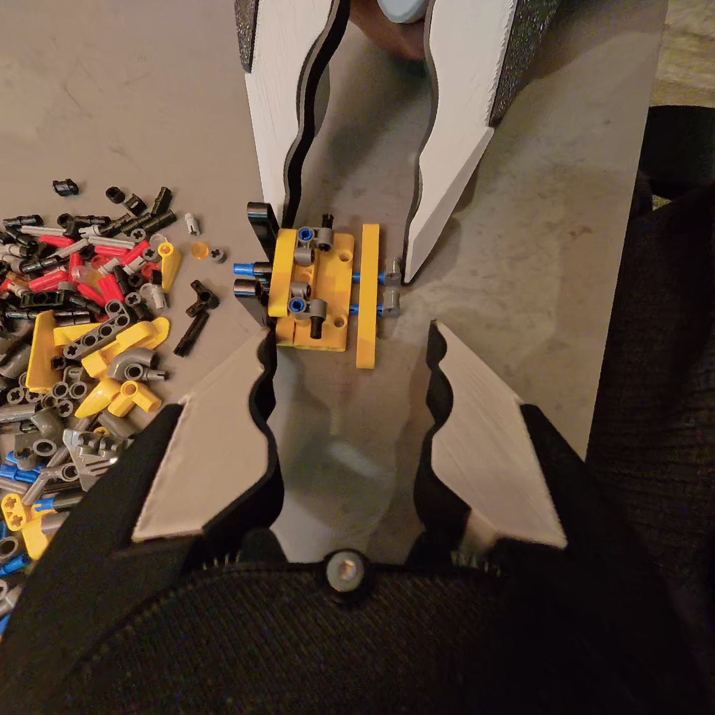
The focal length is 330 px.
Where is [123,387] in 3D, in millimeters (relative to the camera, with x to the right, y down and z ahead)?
(-101, 13, 140)

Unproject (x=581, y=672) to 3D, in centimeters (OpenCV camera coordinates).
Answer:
(2.9, 4.0, 4.2)

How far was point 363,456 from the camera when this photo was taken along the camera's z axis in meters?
0.14

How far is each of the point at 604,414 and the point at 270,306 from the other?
0.16 metres

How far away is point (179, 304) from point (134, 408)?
5.2 centimetres

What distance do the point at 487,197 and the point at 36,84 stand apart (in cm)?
26.3

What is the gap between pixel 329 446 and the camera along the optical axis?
14.3cm

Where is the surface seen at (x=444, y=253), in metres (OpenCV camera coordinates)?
(0.042, -0.051, 0.165)

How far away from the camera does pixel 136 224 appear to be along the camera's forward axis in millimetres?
162

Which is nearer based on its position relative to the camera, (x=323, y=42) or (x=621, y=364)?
(x=323, y=42)

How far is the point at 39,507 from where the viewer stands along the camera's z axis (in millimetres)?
130

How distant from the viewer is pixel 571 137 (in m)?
0.18

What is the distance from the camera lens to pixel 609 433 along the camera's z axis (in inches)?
5.84

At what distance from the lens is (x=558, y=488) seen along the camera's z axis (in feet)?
0.23

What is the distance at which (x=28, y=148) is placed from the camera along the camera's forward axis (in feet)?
0.58

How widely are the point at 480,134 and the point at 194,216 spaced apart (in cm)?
13.4

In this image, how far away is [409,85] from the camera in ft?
0.62

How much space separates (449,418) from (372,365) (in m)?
0.06

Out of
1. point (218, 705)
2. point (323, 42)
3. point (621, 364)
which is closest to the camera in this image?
point (218, 705)

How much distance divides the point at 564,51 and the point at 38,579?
306 mm

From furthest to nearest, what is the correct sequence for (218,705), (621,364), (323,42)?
(621,364) > (323,42) > (218,705)

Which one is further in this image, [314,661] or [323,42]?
[323,42]

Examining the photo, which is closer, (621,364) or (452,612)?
(452,612)
